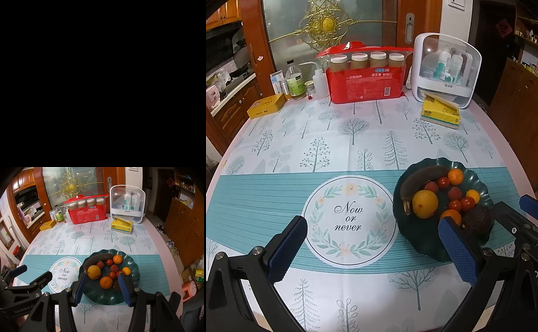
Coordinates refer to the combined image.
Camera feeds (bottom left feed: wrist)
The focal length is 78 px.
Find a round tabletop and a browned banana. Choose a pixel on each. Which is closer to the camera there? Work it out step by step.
Round tabletop: pixel (159, 238), depth ~ 42.9 cm
Browned banana: pixel (98, 257), depth ~ 32.7 cm
Comparison: 32.7 < 42.9
Answer: browned banana
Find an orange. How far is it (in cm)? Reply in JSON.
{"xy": [94, 272], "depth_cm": 27.3}
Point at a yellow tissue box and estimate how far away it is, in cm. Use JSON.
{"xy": [121, 226], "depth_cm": 44.5}
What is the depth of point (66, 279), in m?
0.310
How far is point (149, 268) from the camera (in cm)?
30.9
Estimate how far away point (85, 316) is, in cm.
21.2
